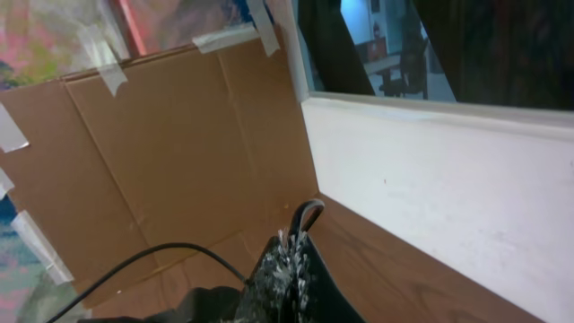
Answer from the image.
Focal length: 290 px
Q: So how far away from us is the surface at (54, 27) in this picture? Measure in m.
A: Approximately 0.631m
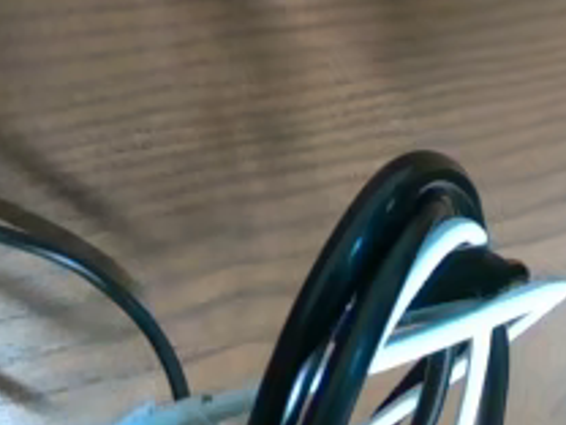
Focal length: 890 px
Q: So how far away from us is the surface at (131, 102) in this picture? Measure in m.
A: Approximately 0.184m
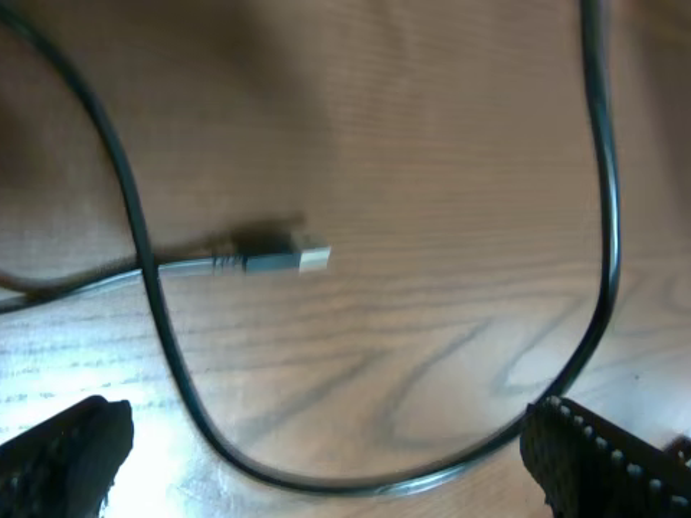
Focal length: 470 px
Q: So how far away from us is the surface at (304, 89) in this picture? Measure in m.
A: Approximately 0.182m
